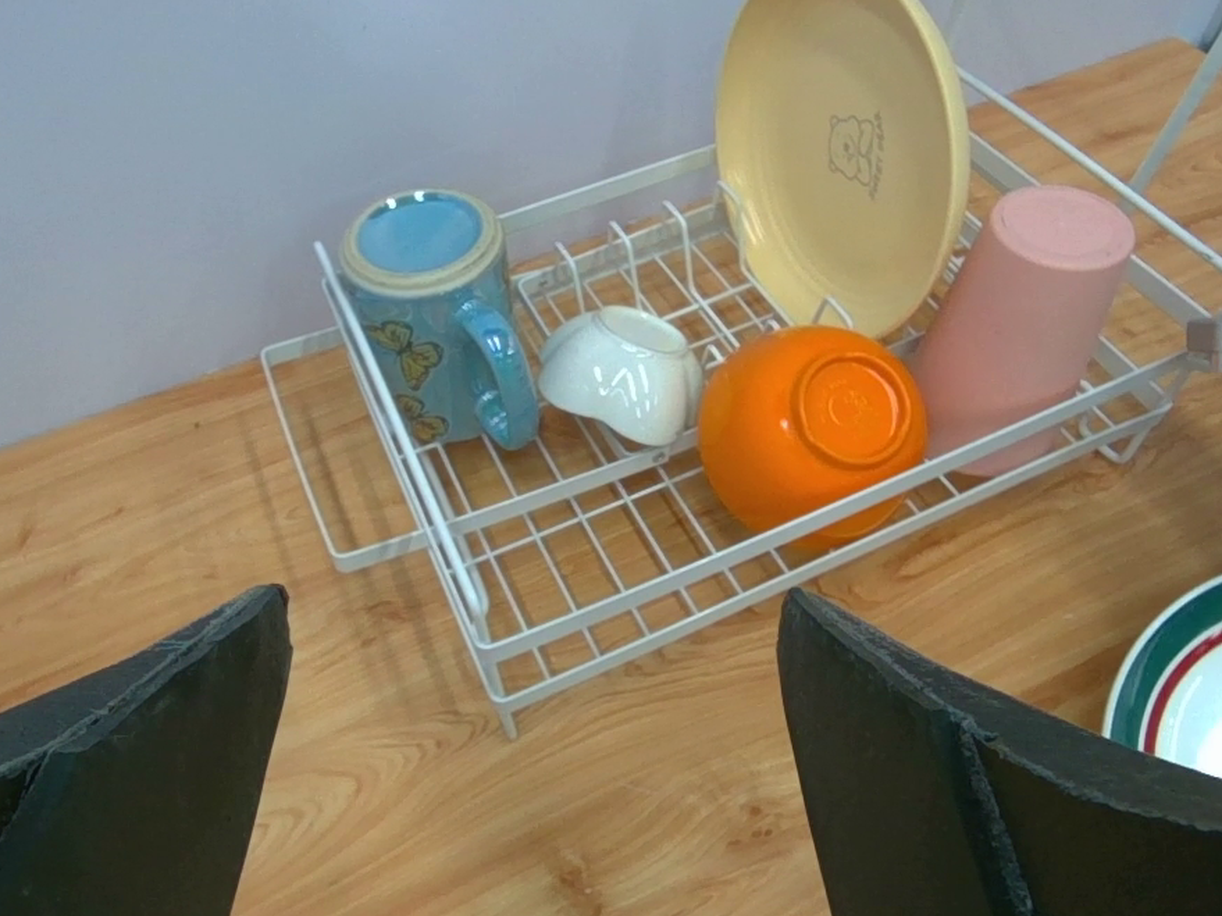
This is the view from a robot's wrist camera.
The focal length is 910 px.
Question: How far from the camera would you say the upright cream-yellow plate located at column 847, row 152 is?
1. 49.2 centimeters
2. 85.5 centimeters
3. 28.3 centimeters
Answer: 1.

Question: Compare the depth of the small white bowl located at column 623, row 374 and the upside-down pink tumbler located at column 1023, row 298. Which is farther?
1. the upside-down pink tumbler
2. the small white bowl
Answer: 2.

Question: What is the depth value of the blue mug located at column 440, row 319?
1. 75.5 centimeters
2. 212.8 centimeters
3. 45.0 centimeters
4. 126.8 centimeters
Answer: 3.

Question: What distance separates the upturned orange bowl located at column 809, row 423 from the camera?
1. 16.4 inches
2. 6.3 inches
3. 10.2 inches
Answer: 1.

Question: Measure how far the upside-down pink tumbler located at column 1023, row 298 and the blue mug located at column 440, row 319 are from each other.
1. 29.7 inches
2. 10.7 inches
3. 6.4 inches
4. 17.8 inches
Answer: 2.

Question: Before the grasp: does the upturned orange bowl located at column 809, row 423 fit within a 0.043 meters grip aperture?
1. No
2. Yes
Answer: 1.

